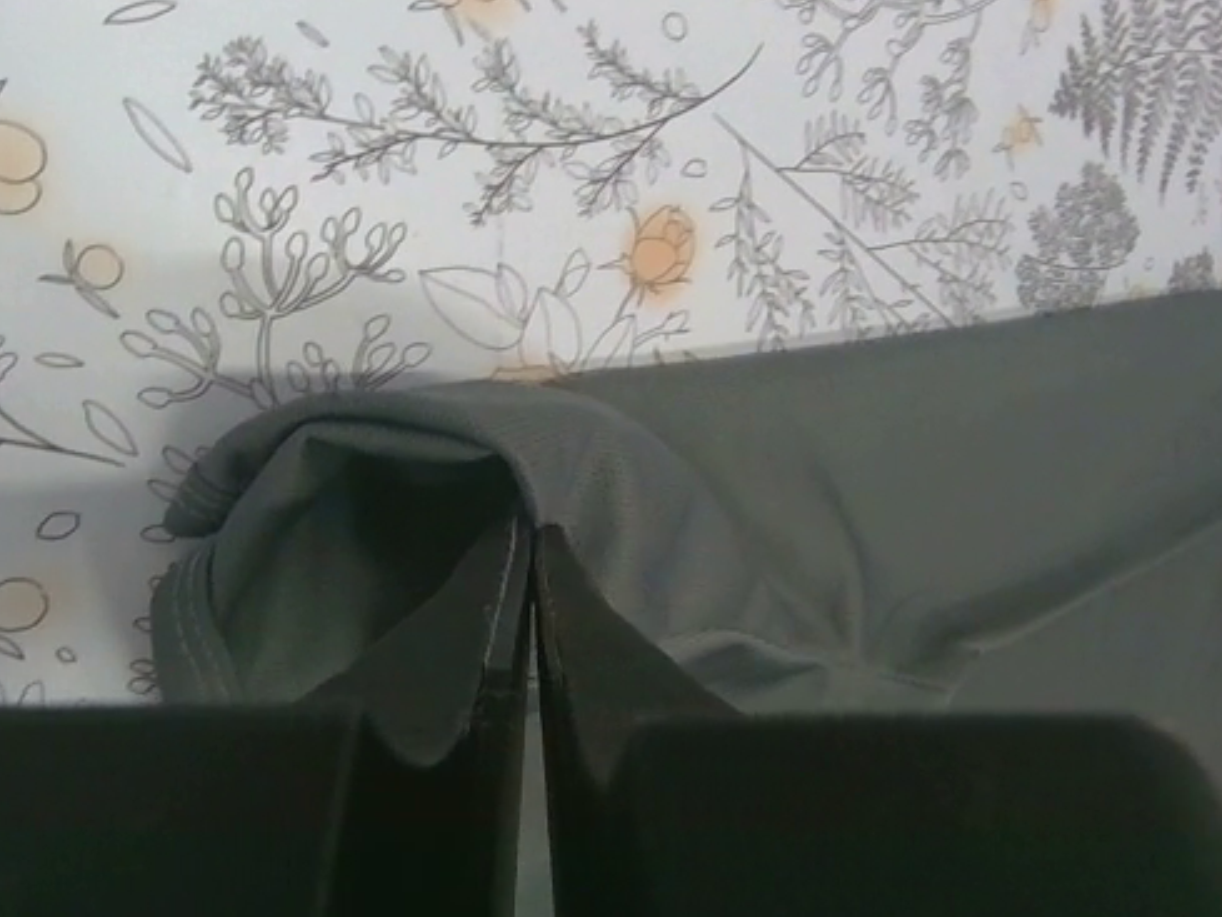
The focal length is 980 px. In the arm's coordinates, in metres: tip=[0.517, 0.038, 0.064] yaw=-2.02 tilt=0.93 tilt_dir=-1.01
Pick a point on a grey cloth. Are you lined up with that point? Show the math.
Grey cloth: pixel (880, 490)
Going straight down, the gripper lands at: (427, 504)
Error right in the image ≈ 0.149 m
Error up in the image ≈ -0.017 m
Image right, in the arm's axes = (cos(yaw), sin(yaw)) = (cos(-2.02), sin(-2.02)) = (-0.434, -0.901)
Image up, in the arm's axes = (-sin(yaw), cos(yaw)) = (0.901, -0.434)
Move = error right × image right + error up × image up = 0.149 × (-0.434, -0.901) + (-0.017) × (0.901, -0.434) = (-0.080, -0.127) m
Target = tip + move = (0.517, 0.038) + (-0.080, -0.127) = (0.437, -0.089) m
Length of the move = √((-0.080)² + (-0.127)²) = 0.150 m
Lined up (within 0.02 m)? 0.150 ≥ 0.02, so no
